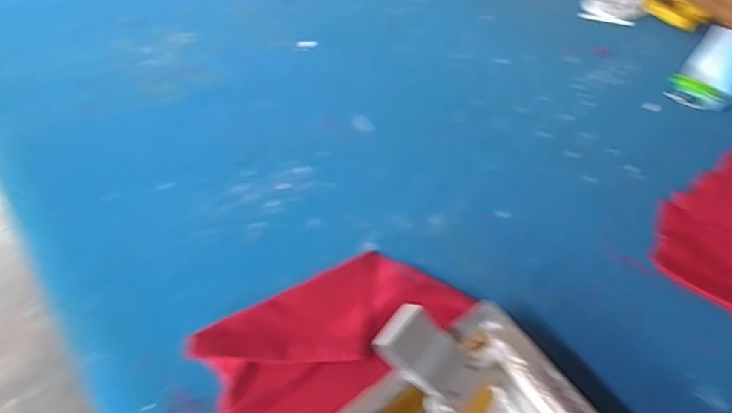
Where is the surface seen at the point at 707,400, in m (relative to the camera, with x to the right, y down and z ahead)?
(0.367, 0.208, 0.567)

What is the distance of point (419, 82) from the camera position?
0.906 metres

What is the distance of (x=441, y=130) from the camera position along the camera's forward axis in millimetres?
823

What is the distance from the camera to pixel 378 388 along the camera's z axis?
56.9 cm

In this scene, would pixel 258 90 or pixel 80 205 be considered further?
pixel 258 90

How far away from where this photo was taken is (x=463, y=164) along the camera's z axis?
0.774m

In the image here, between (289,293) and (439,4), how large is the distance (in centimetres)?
65.2

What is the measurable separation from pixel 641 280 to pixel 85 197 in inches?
28.59

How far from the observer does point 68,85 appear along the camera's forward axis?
2.944 feet

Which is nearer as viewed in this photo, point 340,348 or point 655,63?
point 340,348

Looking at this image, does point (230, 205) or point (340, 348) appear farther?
point (230, 205)

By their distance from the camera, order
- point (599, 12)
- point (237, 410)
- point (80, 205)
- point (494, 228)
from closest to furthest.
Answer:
point (237, 410)
point (494, 228)
point (80, 205)
point (599, 12)

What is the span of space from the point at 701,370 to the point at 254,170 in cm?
61.1

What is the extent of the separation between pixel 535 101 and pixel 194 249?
53.6cm

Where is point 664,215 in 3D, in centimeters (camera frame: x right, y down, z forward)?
(39.5, 1.3, 68.6)

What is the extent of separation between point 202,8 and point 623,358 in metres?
0.887

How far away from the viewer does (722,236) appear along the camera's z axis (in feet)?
2.127

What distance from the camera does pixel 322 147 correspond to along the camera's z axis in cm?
81.3

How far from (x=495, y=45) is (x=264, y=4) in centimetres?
43.2

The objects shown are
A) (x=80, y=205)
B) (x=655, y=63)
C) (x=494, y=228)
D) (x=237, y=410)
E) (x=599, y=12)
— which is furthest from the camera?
(x=599, y=12)

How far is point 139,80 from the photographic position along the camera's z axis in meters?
0.918

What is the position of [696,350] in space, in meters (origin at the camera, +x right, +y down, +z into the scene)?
(0.375, 0.163, 0.596)

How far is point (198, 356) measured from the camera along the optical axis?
62.6cm
